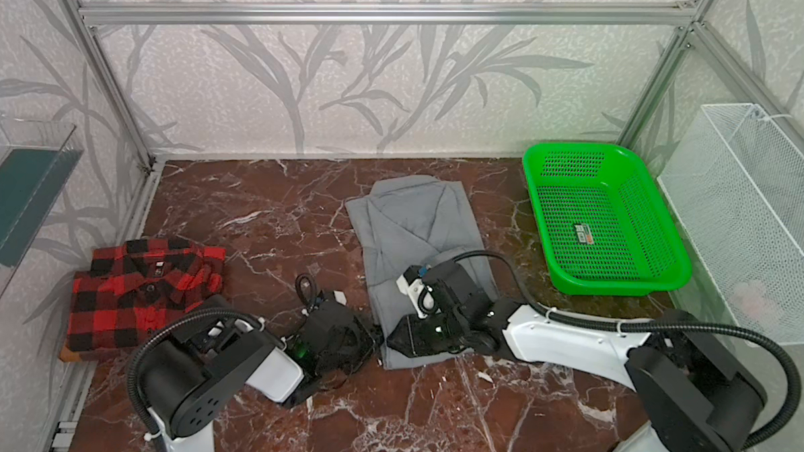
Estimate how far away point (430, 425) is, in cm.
84.0
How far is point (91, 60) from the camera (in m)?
1.028
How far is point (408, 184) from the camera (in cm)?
118.3
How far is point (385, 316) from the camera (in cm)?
92.8
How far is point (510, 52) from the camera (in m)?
1.072
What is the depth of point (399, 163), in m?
1.239
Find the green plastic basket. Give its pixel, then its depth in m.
(607, 227), 1.111 m
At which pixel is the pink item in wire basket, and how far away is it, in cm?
(748, 297), 75.8 cm
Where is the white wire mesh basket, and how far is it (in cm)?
(763, 254), 81.7 cm
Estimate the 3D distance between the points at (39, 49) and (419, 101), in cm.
77.2
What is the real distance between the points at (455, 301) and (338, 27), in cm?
61.3
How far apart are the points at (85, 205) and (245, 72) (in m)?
0.439
